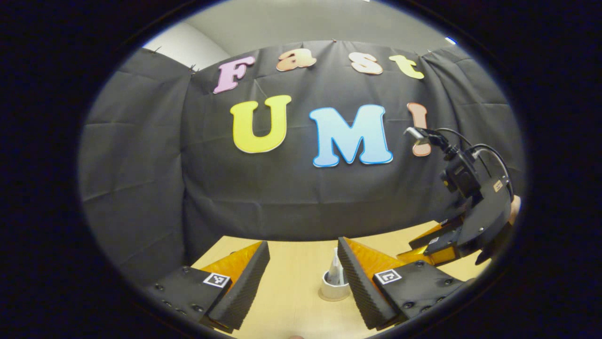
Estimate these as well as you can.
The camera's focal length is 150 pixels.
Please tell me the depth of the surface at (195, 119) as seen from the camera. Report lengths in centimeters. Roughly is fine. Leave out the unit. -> 75
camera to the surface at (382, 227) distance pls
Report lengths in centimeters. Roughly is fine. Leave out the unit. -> 71
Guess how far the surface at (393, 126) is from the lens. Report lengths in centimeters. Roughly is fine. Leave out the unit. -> 66
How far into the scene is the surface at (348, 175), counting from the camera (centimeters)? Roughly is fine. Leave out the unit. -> 71
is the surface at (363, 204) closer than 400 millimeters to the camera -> no
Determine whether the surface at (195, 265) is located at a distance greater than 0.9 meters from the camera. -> no
